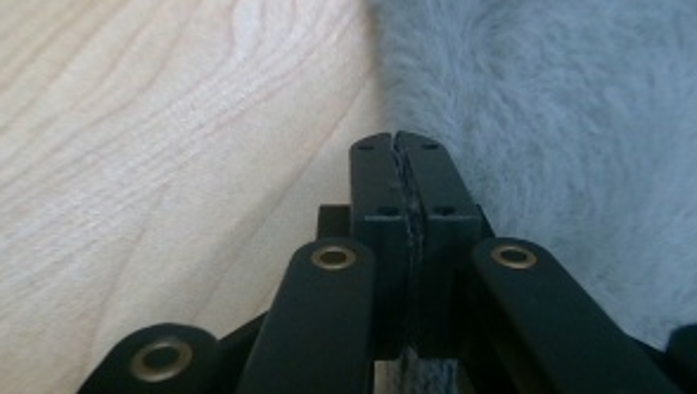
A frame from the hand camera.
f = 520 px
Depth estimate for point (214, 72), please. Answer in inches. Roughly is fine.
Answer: Looks like 5 inches.
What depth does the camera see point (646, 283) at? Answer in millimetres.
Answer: Close to 104 millimetres.
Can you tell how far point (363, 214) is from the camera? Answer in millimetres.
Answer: About 83 millimetres.
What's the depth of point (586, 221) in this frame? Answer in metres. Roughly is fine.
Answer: That's 0.11 metres.
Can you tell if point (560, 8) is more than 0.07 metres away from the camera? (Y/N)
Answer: Y
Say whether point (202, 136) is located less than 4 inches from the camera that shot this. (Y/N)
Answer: N
